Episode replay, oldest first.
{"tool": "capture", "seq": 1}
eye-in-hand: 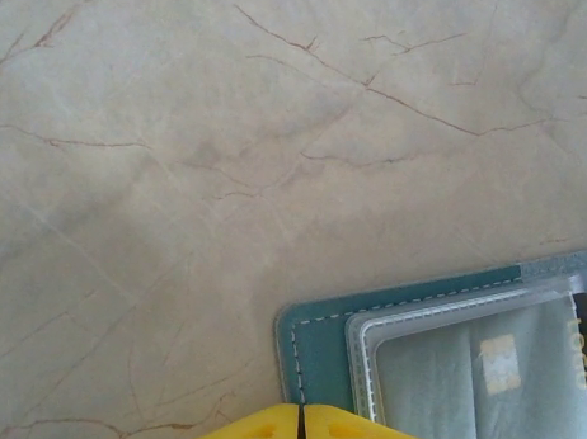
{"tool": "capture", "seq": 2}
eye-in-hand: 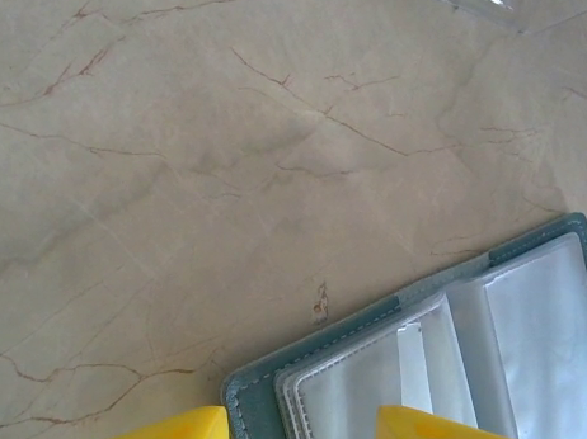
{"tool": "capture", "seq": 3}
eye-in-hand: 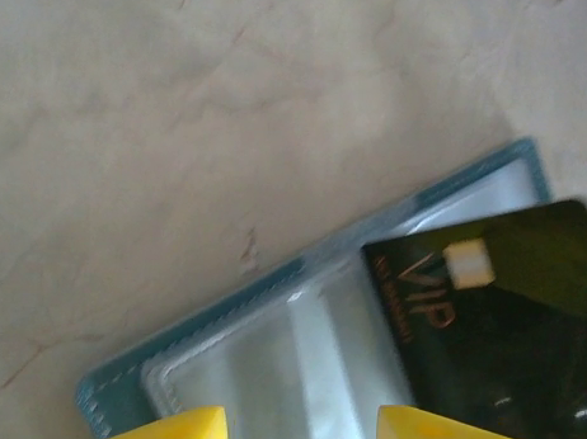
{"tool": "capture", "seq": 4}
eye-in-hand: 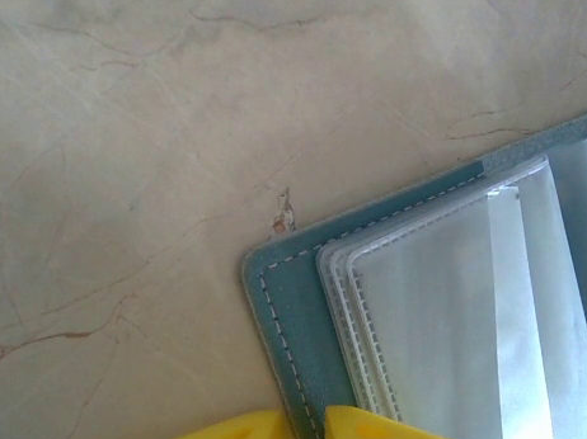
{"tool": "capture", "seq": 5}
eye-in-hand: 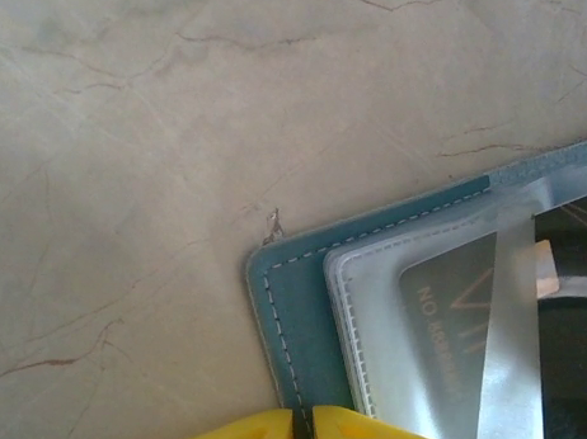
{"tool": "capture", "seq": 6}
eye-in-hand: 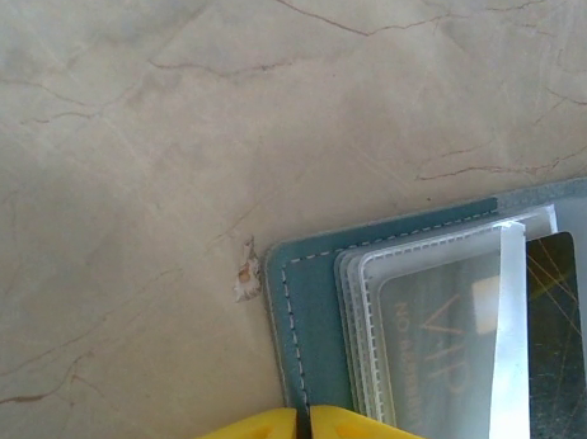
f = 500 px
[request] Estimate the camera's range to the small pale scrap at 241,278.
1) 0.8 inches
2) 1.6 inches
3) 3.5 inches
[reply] 3
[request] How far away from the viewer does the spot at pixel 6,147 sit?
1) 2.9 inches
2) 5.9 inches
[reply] 1
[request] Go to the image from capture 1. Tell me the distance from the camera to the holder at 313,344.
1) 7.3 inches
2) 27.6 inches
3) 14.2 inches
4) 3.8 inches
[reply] 4
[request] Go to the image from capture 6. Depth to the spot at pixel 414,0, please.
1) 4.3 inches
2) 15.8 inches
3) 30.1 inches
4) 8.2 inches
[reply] 1
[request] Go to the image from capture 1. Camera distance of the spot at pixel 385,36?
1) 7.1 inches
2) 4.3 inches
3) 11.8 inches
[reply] 2
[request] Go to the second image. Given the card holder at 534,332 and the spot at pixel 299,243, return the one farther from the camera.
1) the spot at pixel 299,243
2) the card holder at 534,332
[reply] 2
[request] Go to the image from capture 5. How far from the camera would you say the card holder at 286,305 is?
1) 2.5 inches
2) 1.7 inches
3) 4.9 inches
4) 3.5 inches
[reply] 4
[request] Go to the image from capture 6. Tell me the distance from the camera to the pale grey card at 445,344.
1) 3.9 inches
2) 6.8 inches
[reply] 1
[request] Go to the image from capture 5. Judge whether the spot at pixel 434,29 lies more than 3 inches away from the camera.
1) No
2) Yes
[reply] 2
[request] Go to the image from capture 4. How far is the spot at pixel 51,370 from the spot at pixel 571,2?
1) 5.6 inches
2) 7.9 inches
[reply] 1
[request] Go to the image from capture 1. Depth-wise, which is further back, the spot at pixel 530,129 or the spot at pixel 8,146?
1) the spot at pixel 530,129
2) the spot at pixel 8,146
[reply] 1
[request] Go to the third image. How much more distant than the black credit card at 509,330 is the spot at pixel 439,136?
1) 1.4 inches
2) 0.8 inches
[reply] 1
